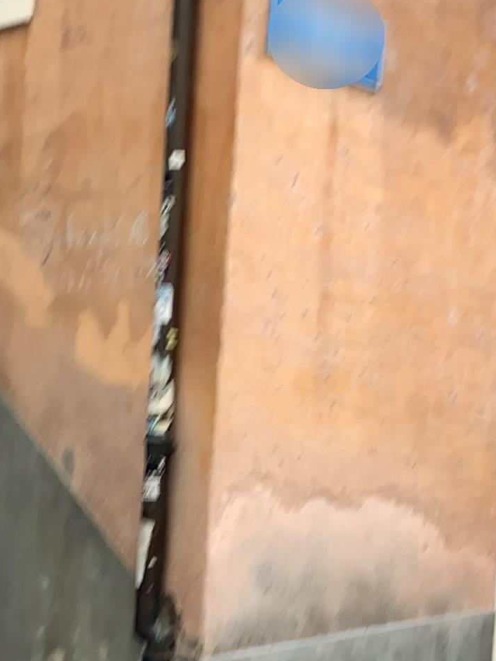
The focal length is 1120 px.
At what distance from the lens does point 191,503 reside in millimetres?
3343

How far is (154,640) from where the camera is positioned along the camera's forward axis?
3.42 metres

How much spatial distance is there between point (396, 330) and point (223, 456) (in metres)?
0.86

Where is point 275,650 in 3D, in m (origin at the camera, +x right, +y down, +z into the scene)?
(0.09, 1.03, 3.53)

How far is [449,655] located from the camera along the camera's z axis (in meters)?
4.10

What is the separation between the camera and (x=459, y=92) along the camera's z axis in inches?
160

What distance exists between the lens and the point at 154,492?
3611 millimetres

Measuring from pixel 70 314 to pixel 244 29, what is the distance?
1.12 m

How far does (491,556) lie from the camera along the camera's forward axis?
14.0 ft

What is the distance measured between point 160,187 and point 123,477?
926mm

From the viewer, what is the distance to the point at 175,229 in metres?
3.53

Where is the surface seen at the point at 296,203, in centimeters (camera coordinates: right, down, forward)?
(16, -40, 357)

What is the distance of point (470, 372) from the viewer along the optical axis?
13.6 ft

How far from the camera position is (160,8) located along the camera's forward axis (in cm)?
371

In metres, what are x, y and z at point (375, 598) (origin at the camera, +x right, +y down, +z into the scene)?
(0.45, 0.94, 3.87)
